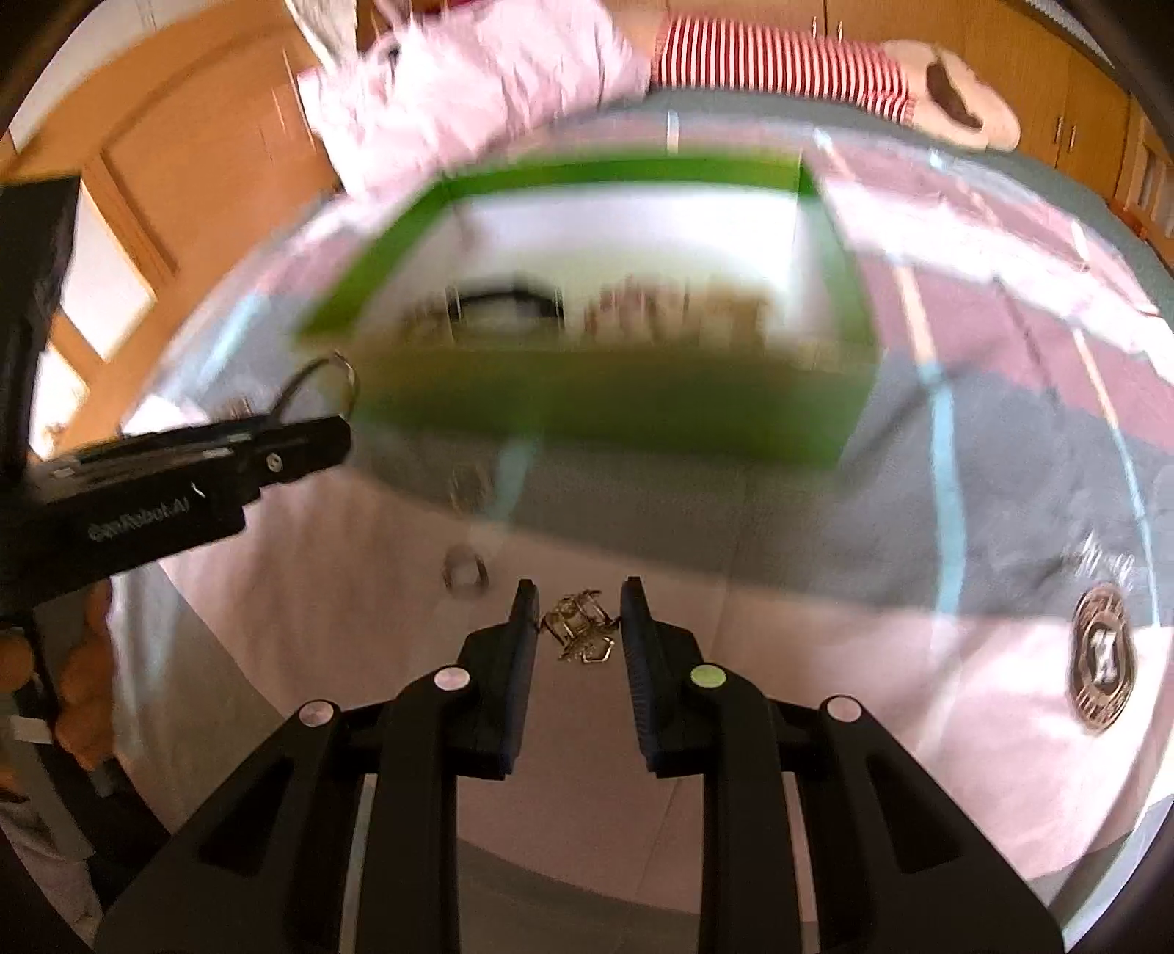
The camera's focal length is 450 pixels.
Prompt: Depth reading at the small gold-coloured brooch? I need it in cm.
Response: 12.4

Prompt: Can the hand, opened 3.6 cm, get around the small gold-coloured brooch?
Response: yes

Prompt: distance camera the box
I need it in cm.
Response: 18.1

